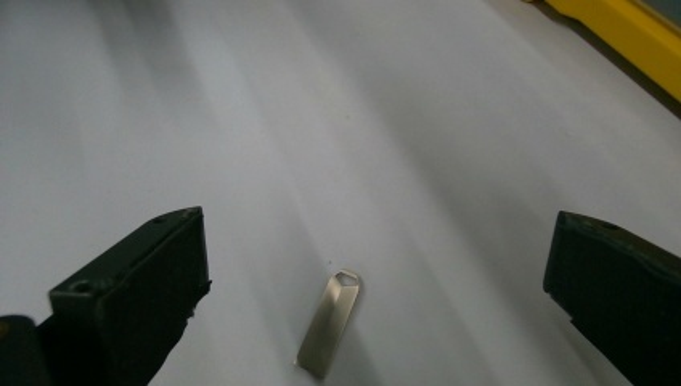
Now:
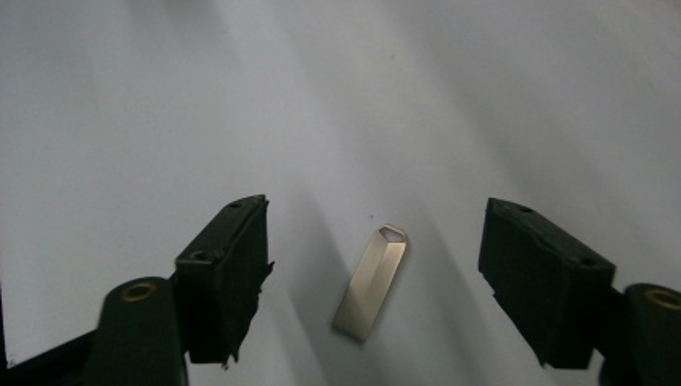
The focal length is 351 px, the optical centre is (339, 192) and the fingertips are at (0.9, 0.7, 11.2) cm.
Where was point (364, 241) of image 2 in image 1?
[323, 284]
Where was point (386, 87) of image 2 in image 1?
[342, 144]
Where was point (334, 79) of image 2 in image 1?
[296, 138]
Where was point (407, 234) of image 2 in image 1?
[361, 278]
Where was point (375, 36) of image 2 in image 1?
[332, 98]
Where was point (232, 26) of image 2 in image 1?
[207, 93]
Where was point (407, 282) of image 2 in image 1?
[361, 321]
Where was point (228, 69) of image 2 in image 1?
[203, 132]
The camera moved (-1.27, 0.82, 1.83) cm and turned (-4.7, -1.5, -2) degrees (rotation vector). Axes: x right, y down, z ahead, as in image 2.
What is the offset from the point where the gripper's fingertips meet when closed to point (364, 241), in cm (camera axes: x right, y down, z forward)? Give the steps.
Same point in image 1: (323, 284)
Lens distortion: small
Without the rotation = (323, 284) rotated by (4.7, 1.5, 2) degrees = (330, 253)
Disparity in x = 330 - 364 = -34 px
Pixels from centre = 330 - 339 = -9 px
Depth = (focal length * move right - pixels from centre * move ahead) / disparity = (351 * (-1.27) - (-9) * 1.83) / (-34) = (-445.77 - (-16.47)) / (-34) = -429.3 / (-34) = 12.6 cm
Right of the camera = (x - centre x) * depth / focal length = (364 - 339) * 12.6 / 351 = 0.9 cm
Down from the camera = (y - centre y) * depth / focal length = (241 - 192) * 12.6 / 351 = 1.8 cm
From the fingertips = (right, down, depth) - fingertips = (0.9, 1.8, 12.6) - (0.9, 0.7, 11.2) = (0.0, 1.1, 1.4) cm
Between the fingers? maybe
